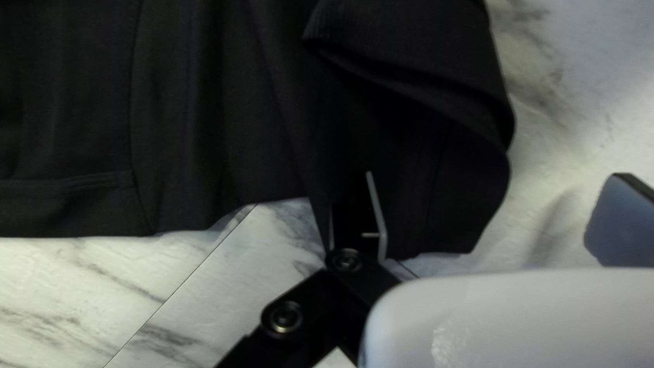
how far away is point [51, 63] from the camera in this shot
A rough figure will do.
6 in

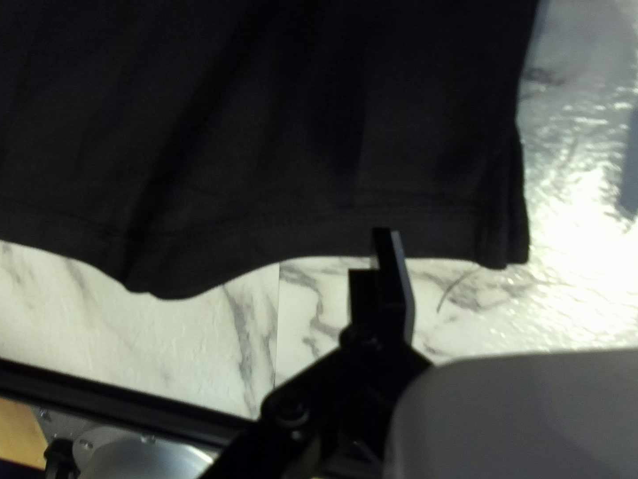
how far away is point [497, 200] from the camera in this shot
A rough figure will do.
7 in

